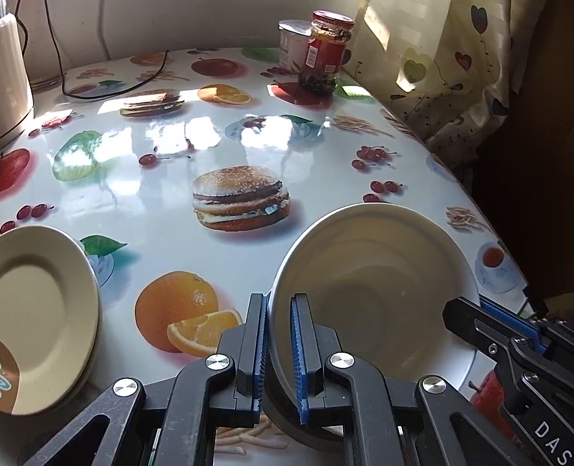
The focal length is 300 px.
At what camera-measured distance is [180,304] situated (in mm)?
209

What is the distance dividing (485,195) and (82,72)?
1.139m

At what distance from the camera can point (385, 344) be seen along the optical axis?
15.7cm

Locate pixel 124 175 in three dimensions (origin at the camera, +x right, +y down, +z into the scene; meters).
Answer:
(-0.166, -0.059, 0.271)

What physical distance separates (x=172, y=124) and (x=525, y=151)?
0.982 metres

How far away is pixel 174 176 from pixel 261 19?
46.9cm

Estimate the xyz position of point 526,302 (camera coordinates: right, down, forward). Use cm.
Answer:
(29.6, 8.7, 27.5)

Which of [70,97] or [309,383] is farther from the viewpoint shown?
[70,97]

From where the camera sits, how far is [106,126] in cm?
31.2

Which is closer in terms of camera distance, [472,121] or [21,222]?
[21,222]

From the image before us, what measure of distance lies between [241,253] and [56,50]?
569 mm

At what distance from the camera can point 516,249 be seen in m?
0.775

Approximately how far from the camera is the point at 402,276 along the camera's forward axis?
160 mm

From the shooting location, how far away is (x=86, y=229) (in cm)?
22.6

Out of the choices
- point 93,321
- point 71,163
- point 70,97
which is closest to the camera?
point 93,321

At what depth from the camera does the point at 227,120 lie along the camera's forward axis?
0.357 meters

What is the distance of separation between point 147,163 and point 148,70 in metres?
0.265

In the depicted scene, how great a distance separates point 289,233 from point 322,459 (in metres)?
0.191

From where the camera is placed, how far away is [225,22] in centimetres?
50.0

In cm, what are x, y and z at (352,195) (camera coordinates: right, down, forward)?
(7.1, -4.1, 31.6)

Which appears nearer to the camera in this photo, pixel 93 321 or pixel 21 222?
pixel 93 321

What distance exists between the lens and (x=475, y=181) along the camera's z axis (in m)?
0.845

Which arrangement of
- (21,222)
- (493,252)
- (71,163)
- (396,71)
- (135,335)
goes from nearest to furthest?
(135,335), (21,222), (71,163), (493,252), (396,71)
